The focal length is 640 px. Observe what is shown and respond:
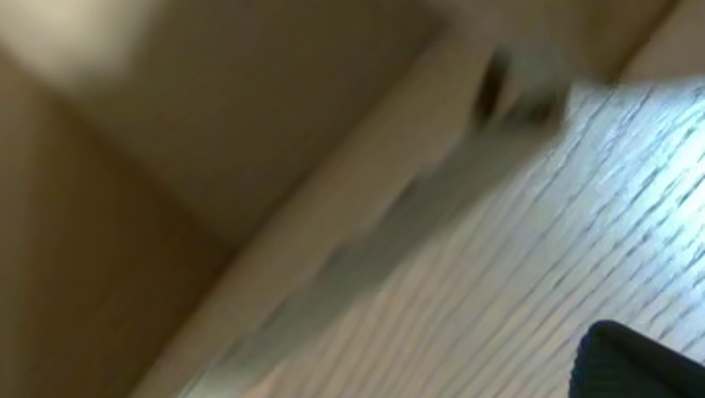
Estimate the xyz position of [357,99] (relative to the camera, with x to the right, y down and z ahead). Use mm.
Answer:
(1, -26, 162)

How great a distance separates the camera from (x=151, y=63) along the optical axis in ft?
0.582

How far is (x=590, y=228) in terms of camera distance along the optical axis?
0.162 meters

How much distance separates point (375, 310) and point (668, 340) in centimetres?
7.6

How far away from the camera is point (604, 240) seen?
0.533 feet

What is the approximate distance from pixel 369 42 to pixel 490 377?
4.15 inches

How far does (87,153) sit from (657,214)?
6.02 inches

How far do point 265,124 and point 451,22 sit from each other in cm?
5.9

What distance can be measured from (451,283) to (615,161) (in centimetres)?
5.6

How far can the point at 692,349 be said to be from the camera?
0.559 feet

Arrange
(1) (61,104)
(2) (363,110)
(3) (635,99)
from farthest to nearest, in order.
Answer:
(1) (61,104)
(2) (363,110)
(3) (635,99)

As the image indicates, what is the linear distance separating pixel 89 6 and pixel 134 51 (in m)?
0.019

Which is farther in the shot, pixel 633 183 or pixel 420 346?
pixel 420 346

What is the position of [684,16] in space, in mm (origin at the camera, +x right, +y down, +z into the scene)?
(63, -35, 127)

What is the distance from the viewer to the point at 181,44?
171 mm

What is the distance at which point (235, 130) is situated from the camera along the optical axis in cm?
18.0

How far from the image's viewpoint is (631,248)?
0.529 feet

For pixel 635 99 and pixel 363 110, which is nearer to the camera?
pixel 635 99

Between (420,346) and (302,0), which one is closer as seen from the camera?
(302,0)

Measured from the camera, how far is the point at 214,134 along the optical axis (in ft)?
0.601

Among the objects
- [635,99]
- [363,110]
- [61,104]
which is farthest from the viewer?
[61,104]

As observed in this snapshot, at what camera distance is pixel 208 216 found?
19.8 cm

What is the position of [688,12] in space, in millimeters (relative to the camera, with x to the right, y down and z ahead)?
(63, -36, 126)
